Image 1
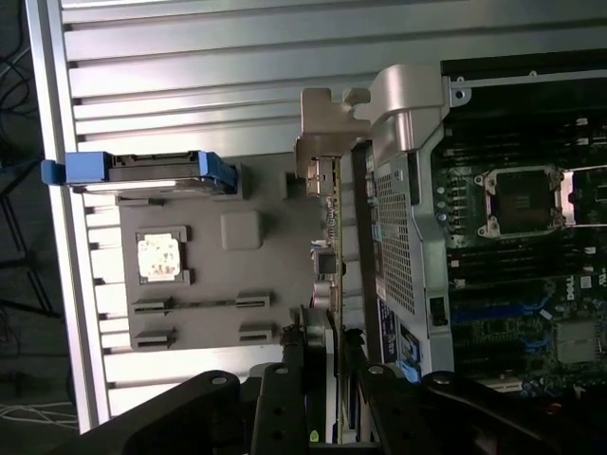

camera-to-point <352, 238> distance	42 centimetres
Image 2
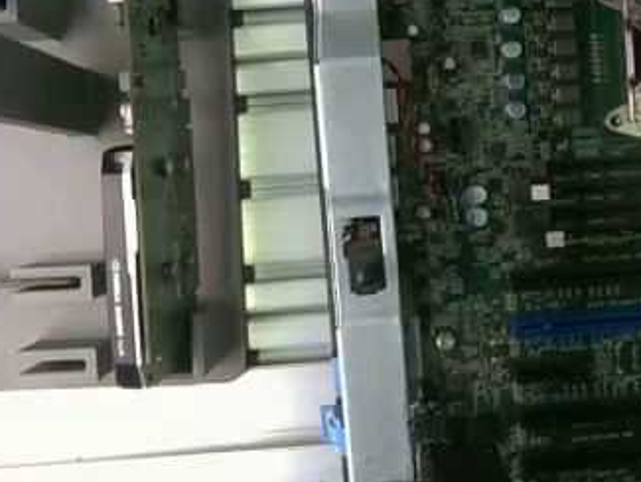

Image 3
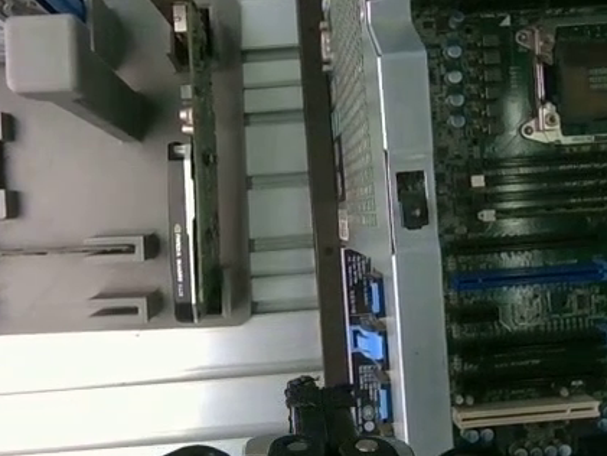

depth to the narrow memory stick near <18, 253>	33 centimetres
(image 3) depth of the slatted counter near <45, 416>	36 centimetres
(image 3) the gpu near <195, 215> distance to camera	28 centimetres
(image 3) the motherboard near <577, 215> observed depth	35 centimetres
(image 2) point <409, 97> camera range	34 centimetres
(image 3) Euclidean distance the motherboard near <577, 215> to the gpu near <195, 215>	23 centimetres
